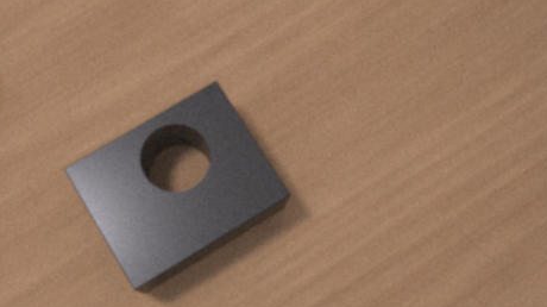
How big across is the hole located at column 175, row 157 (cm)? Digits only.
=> 2.9
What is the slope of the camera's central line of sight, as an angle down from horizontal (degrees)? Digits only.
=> 74
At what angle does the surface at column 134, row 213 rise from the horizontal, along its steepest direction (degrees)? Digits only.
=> 0
